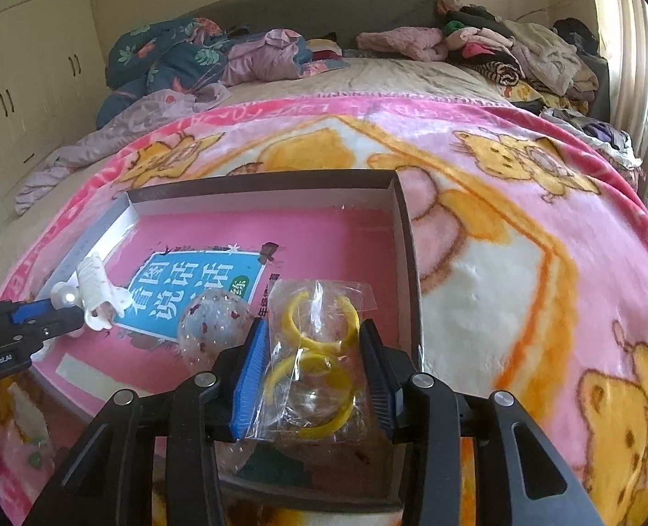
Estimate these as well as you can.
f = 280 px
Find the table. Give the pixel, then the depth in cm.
I can't spot any table.
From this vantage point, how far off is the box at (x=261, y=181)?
24.2 cm
